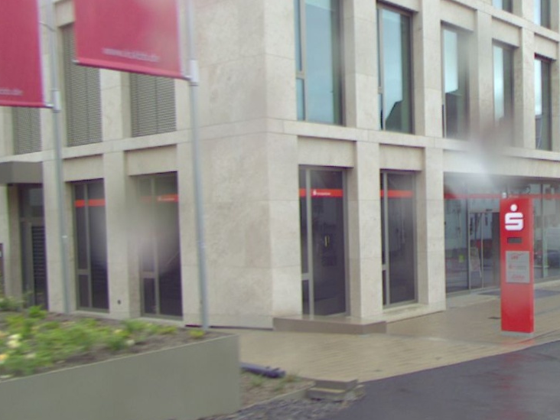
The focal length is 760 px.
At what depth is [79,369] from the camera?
5.50 metres

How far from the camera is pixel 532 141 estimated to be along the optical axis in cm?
2283

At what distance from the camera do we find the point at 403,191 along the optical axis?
60.3ft

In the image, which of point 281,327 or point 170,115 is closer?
point 281,327

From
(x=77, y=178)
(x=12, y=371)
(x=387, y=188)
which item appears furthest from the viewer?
(x=77, y=178)

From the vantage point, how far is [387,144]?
17603 millimetres

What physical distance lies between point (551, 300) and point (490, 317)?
149 inches

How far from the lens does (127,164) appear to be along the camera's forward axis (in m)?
17.9

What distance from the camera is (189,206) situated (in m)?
16.2

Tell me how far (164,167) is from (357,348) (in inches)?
291

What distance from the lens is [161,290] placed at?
57.4 feet

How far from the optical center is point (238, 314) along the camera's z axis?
1521 centimetres

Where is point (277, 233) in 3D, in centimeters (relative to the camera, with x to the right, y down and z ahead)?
(-3, 45, 1467)

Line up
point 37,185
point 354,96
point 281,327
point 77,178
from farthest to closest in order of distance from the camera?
point 37,185 > point 77,178 > point 354,96 > point 281,327

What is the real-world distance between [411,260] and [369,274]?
2227 mm

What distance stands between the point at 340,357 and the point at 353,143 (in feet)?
23.6

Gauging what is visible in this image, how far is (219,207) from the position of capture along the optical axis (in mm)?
15571

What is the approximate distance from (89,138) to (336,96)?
6.34 meters

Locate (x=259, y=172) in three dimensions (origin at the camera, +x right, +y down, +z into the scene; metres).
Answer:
(-0.36, -0.69, 14.75)

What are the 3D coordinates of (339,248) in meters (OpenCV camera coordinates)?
(1.32, 0.80, 16.52)

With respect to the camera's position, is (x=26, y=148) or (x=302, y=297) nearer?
(x=302, y=297)

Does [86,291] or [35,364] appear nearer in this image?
[35,364]

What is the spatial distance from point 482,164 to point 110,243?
33.2 ft
